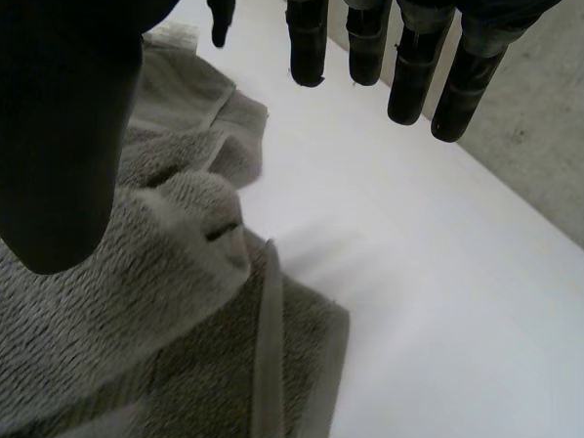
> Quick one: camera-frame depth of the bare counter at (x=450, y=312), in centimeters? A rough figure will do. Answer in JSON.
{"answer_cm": 35}
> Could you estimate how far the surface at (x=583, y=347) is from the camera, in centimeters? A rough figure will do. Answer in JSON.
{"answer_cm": 41}
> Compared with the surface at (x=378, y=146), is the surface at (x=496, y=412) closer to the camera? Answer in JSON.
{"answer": true}
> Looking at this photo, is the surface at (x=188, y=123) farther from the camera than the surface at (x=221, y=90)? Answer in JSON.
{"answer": false}
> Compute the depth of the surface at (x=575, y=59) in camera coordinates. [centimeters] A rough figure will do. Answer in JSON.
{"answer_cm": 56}
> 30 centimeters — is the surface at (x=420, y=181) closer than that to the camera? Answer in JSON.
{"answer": false}
